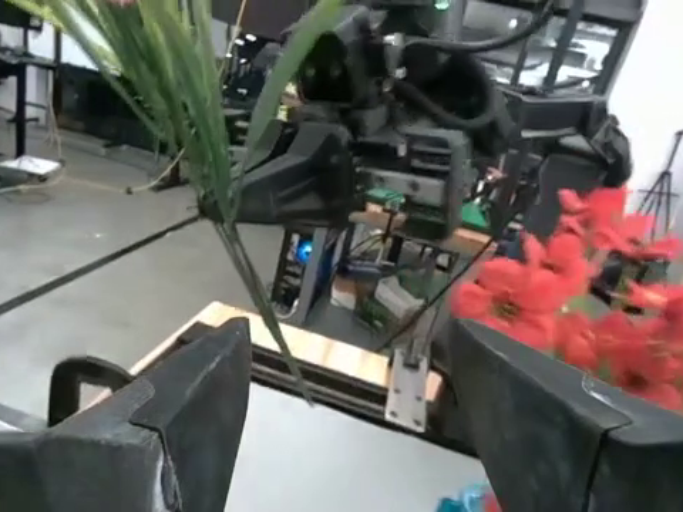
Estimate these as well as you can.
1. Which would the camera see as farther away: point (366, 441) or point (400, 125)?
point (366, 441)
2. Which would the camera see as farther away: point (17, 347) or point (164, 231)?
point (164, 231)
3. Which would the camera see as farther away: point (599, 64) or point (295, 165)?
point (599, 64)
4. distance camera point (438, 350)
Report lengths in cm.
70.3 cm
